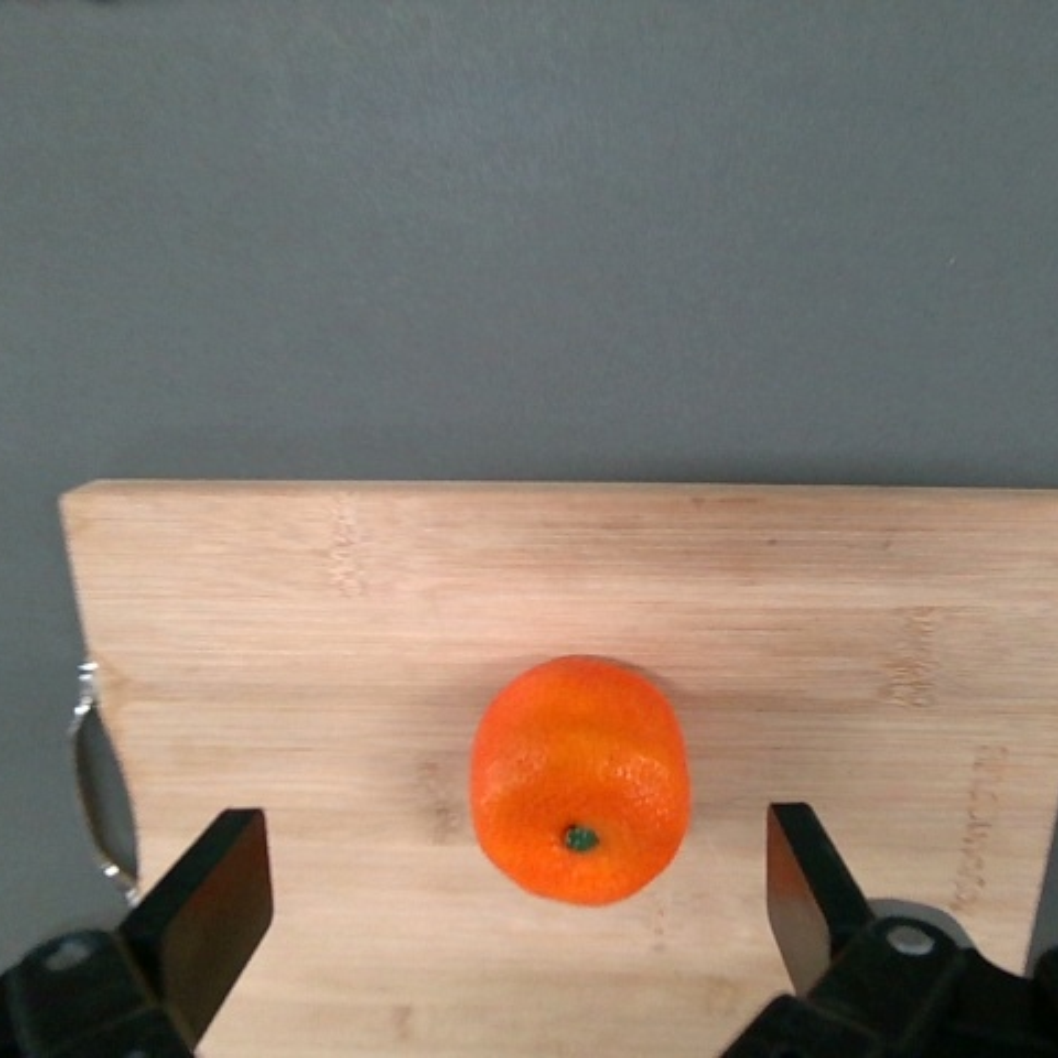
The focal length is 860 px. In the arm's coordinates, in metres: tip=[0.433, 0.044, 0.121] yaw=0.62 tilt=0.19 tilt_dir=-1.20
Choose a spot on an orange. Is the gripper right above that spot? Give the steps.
Orange: pixel (580, 787)
Where the gripper would land: (560, 630)
Error right in the picture: about 0.008 m
Error up in the picture: about -0.023 m
Picture right, in the arm's axes = (cos(yaw), sin(yaw)) = (cos(0.62), sin(0.62)) = (0.814, 0.581)
Picture up, in the arm's axes = (-sin(yaw), cos(yaw)) = (-0.581, 0.814)
Move = error right * picture right + error up * picture up = 0.008 * (0.814, 0.581) + (-0.023) * (-0.581, 0.814) = (0.020, -0.014) m
Target = tip + move = (0.433, 0.044) + (0.020, -0.014) = (0.453, 0.030) m
Distance to move = sqrt(0.020^2 + (-0.014)^2) = 0.024 m
Lined up (within 0.02 m)? 0.024 >= 0.02, so no
